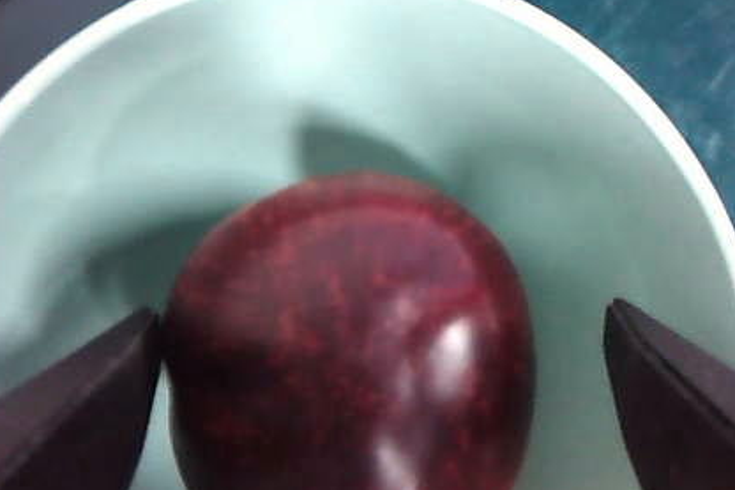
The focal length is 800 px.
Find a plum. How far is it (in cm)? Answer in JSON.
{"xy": [348, 363], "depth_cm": 10.2}
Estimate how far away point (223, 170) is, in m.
0.16
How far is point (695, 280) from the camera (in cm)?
12.4
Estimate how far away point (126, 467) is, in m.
0.11
